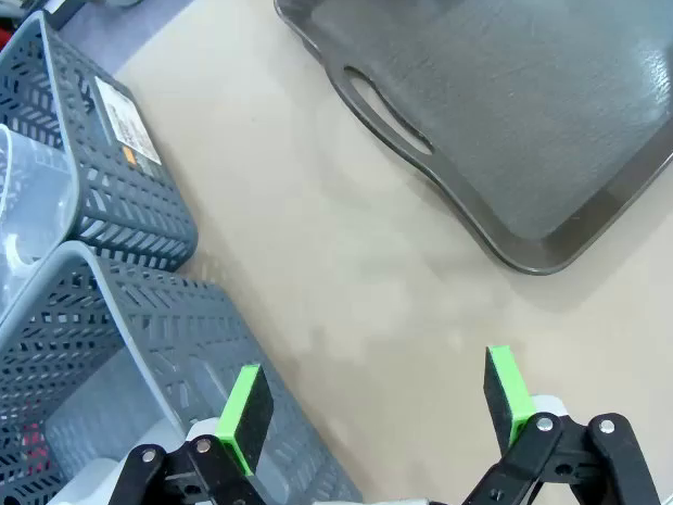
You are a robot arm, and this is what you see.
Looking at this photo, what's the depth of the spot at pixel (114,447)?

275 mm

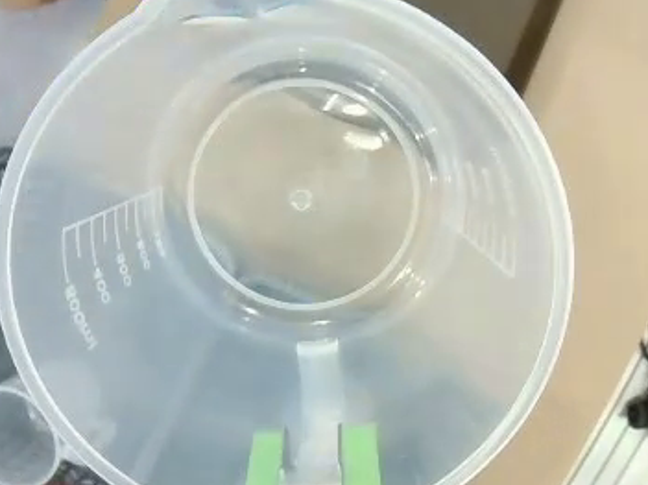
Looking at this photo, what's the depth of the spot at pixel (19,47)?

1505 mm

